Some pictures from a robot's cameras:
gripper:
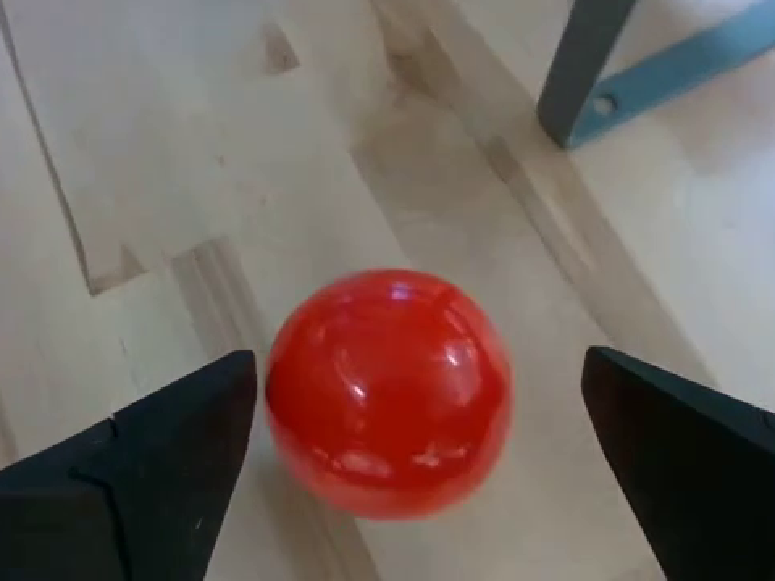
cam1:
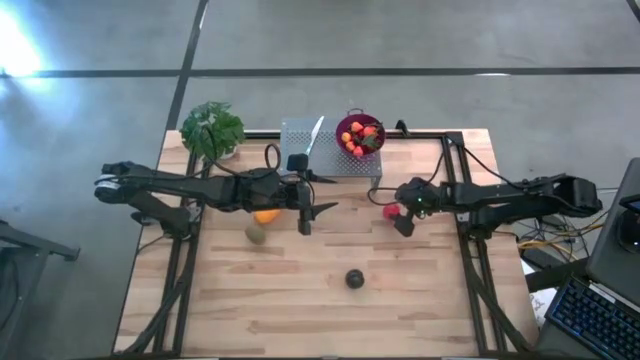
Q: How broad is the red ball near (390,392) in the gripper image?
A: 50 millimeters.
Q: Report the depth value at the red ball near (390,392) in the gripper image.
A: 99 millimeters.
